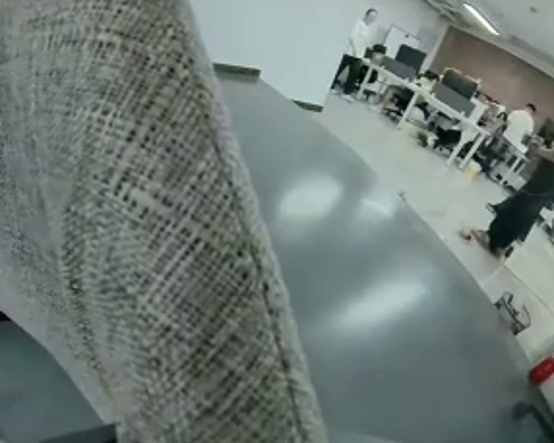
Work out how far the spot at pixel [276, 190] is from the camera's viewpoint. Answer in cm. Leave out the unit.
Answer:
141.2
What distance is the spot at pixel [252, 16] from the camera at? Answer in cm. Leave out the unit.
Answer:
278.9
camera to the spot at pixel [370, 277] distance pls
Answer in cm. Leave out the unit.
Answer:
116.6
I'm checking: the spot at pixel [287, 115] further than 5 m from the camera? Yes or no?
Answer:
No.
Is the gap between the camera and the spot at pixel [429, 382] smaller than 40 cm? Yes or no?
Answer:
No.
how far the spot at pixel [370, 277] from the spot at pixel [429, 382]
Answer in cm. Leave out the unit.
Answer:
43.9
